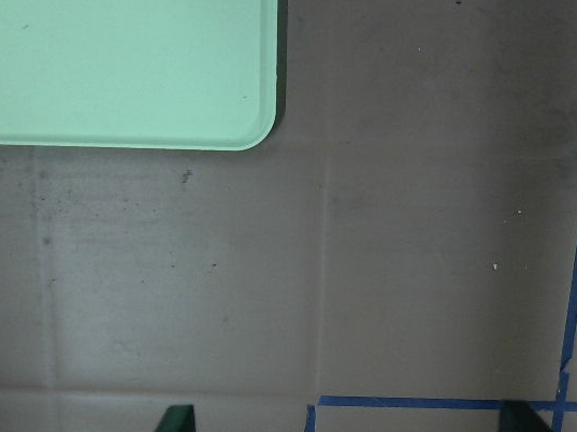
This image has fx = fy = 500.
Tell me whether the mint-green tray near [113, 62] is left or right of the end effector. Left.
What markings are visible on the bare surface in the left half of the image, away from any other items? Dark specks and smudges
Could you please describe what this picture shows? The picture shows a worn grey-brown surface with part of a pale green tray at the upper left, strips of blue tape along the bottom and right, and dark gripper tips at the lower edge.
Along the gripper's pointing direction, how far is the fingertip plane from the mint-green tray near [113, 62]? Approx. 10.6 inches.
